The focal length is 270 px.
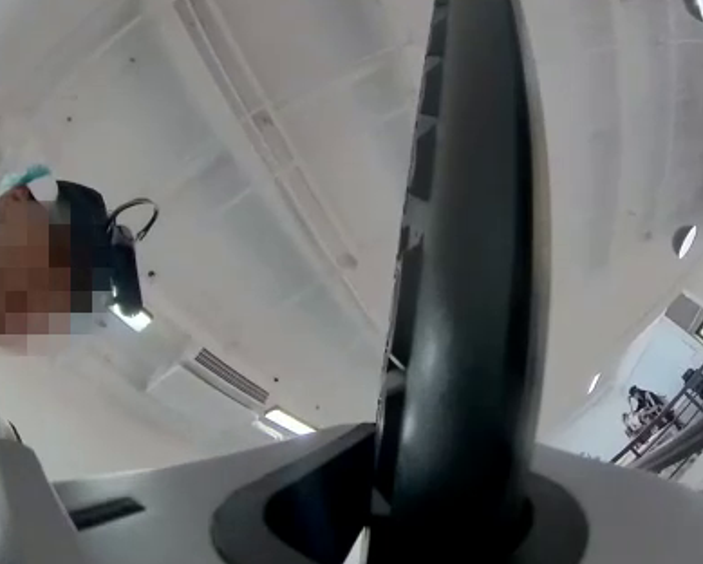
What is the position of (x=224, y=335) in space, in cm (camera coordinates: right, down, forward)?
(-132.9, 54.1, 277.6)

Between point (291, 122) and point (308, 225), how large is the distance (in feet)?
2.763

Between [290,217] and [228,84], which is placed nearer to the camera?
[228,84]

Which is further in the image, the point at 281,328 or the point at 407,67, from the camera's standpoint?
the point at 281,328

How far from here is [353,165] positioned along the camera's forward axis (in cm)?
223.1

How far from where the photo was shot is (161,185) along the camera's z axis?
77.23 inches

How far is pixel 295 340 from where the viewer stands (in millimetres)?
3031

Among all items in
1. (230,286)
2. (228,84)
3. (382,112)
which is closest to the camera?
(228,84)

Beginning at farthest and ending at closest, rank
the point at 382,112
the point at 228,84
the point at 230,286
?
the point at 230,286, the point at 382,112, the point at 228,84

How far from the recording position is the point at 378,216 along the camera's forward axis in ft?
8.266

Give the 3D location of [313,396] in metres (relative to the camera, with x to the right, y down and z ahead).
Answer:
(-0.545, 1.545, 3.567)

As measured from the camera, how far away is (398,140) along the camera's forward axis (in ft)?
7.192

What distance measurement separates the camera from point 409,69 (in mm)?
1888

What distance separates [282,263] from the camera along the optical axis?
2527mm

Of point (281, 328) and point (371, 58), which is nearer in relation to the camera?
point (371, 58)

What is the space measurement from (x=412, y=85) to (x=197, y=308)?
2.763 metres

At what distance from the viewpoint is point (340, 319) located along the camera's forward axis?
3.019 m

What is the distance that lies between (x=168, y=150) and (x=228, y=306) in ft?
4.763

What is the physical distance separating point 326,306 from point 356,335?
1.897ft

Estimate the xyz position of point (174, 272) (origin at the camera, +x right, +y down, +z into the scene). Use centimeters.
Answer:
(-159.9, -9.7, 232.9)

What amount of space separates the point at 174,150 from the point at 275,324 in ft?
5.982

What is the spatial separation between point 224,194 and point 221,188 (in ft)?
0.168

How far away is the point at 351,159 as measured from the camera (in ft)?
7.226
